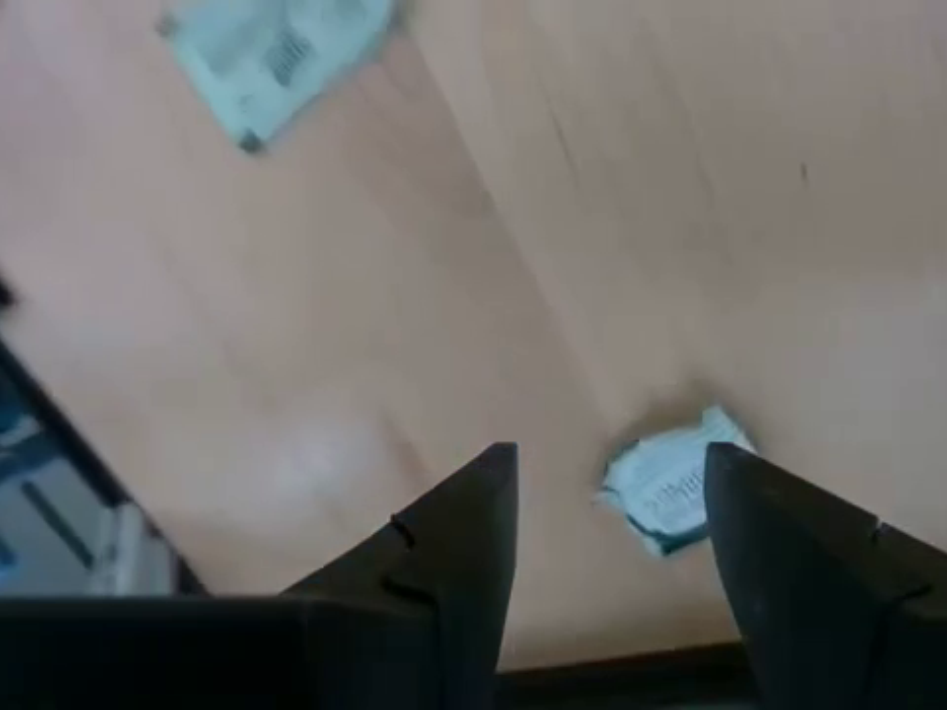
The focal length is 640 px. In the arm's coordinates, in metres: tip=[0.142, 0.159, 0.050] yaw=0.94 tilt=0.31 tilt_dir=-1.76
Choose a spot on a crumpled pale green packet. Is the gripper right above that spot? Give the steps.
Crumpled pale green packet: pixel (669, 484)
Where the gripper would land: (656, 325)
Error right in the image ≈ 0.009 m
Error up in the image ≈ -0.046 m
Image right, in the arm's axes = (cos(yaw), sin(yaw)) = (cos(0.94), sin(0.94)) = (0.590, 0.808)
Image up, in the arm's axes = (-sin(yaw), cos(yaw)) = (-0.808, 0.590)
Move = error right × image right + error up × image up = 0.009 × (0.590, 0.808) + (-0.046) × (-0.808, 0.590) = (0.042, -0.020) m
Target = tip + move = (0.142, 0.159) + (0.042, -0.020) = (0.184, 0.139) m
Length of the move = √(0.042² + (-0.020)²) = 0.047 m
Lined up (within 0.02 m)? 0.047 ≥ 0.02, so no
